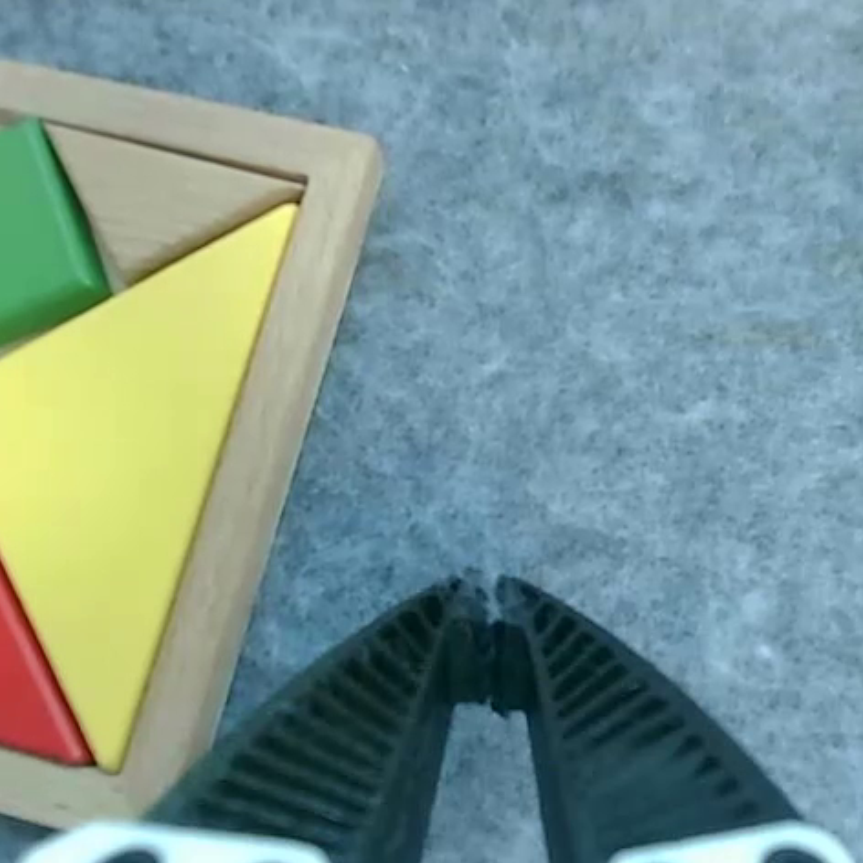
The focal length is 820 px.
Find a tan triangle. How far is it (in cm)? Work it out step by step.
Position in the image: (156, 205)
Edge pixels: (145, 274), (174, 153)
Apparent span = sqrt((174 - 145)^2 + (274 - 153)^2) = 124 px
Physical span: about 2.2 cm
Distance = focal length * physical span / apparent span = 820 * 2.2 / 124 = 14.5 cm
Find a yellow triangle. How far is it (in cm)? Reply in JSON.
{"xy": [86, 439], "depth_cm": 13.3}
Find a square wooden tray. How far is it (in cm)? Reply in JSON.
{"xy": [333, 163], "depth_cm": 14.3}
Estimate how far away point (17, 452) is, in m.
0.13
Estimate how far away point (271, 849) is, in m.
0.07
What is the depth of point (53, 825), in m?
0.12
